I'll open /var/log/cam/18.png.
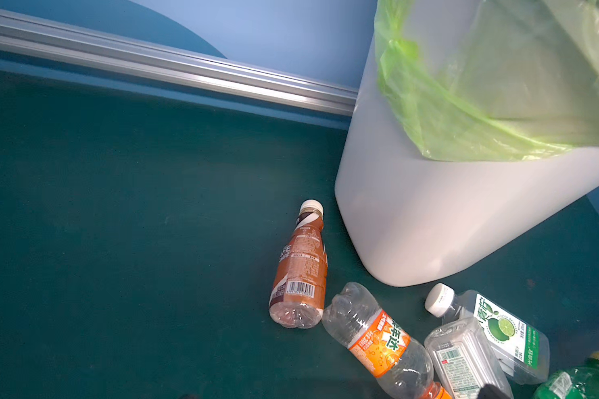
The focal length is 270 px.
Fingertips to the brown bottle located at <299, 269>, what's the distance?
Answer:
0.190 meters
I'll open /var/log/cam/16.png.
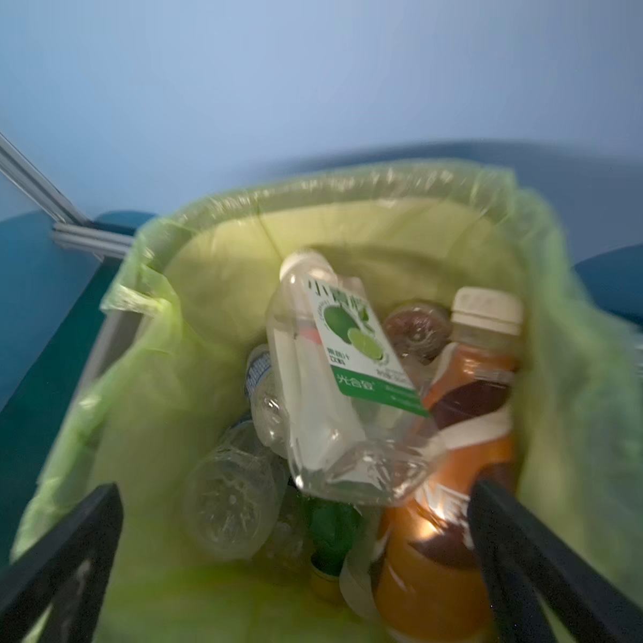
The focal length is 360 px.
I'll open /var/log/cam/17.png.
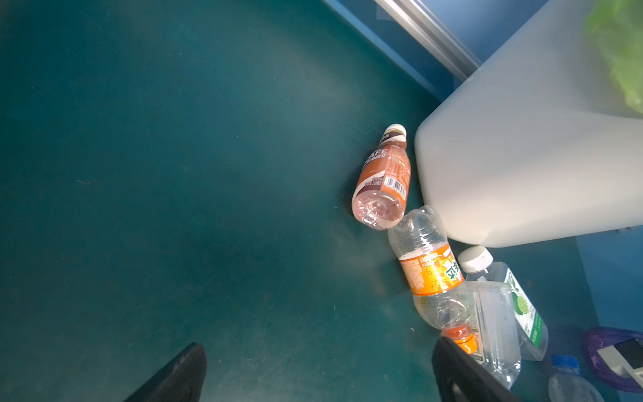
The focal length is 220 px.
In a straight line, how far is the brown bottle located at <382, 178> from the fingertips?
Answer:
0.174 meters
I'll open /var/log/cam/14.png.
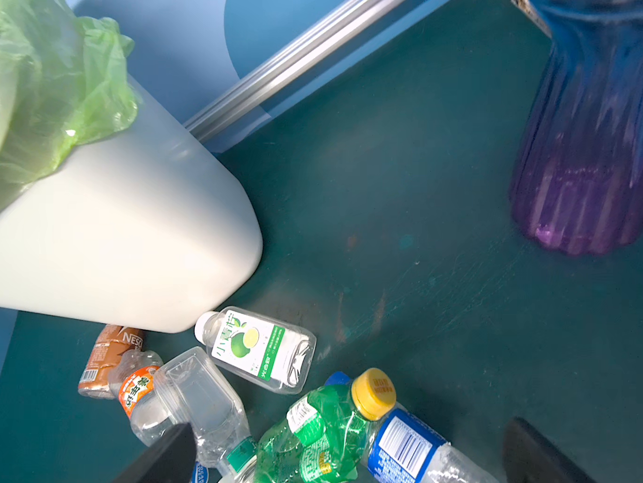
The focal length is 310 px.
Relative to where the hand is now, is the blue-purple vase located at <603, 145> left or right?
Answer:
right
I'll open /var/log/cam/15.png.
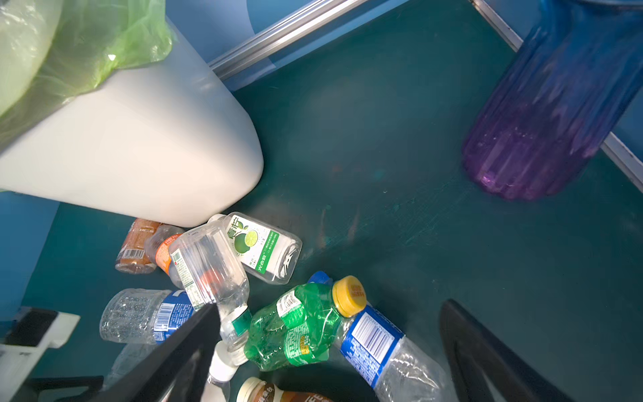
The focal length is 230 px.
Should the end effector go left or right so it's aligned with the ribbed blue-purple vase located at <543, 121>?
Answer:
right
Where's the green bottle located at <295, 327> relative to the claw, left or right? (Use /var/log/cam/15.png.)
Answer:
left
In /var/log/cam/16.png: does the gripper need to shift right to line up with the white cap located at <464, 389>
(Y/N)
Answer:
Y
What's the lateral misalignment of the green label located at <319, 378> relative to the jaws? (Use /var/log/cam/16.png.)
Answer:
right: 0.019 meters
